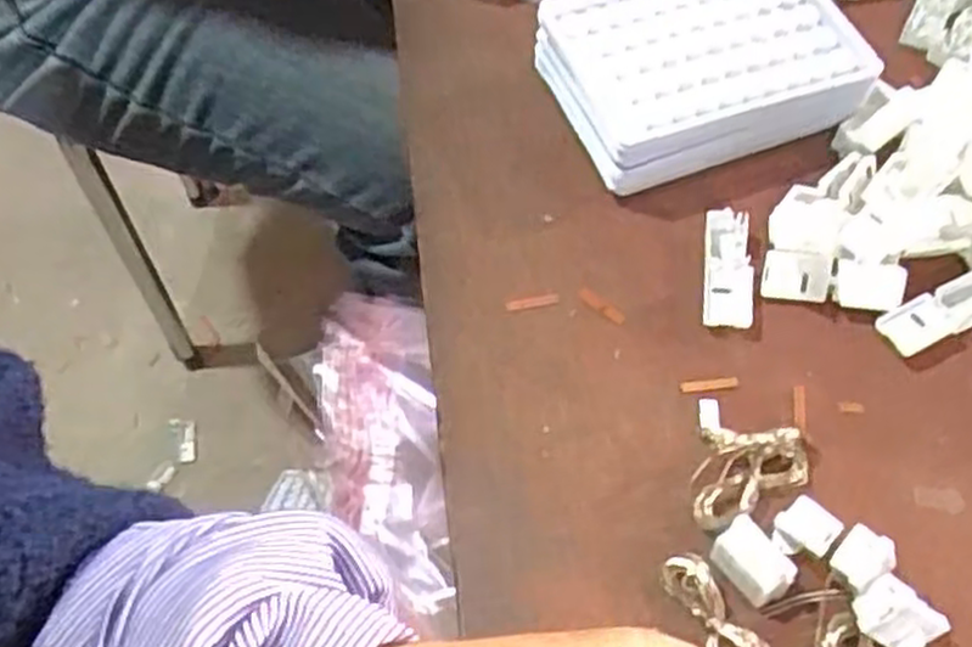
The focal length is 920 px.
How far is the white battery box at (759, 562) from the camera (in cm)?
31.8
